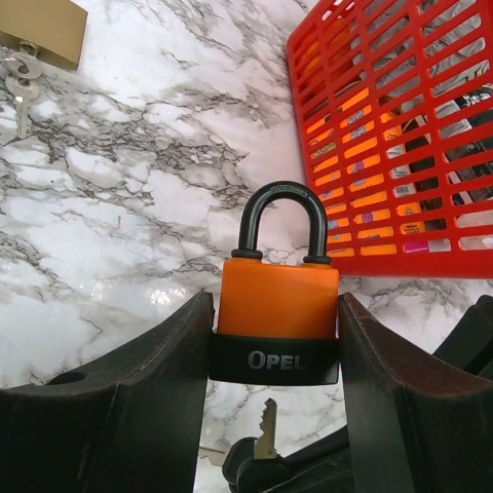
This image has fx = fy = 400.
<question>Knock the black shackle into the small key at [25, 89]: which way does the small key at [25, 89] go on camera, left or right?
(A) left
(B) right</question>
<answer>A</answer>
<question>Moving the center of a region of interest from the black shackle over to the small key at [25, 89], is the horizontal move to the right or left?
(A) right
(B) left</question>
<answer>B</answer>
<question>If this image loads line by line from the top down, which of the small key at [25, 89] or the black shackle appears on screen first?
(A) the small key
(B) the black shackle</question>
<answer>A</answer>
